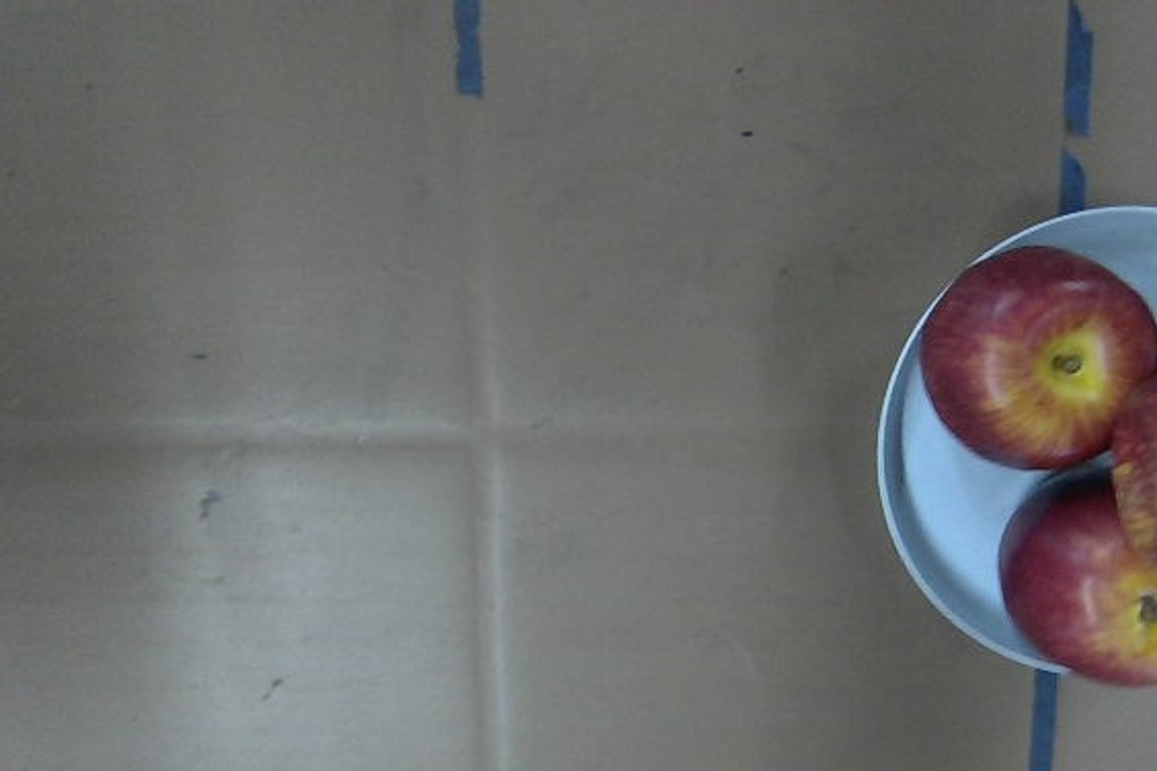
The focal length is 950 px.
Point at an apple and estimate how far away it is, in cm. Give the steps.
Location: (1036, 343)
Edge pixels: (972, 450), (1094, 263)
Apparent size = sqrt((1094 - 972)**2 + (450 - 263)**2) = 223 px
Real size ~ 7.2 cm
Distance from the camera = focal length * real size / apparent size = 950 * 7.2 / 223 = 30.7 cm
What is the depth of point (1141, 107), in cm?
36.6
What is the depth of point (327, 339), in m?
0.388
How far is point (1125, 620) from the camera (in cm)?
32.7
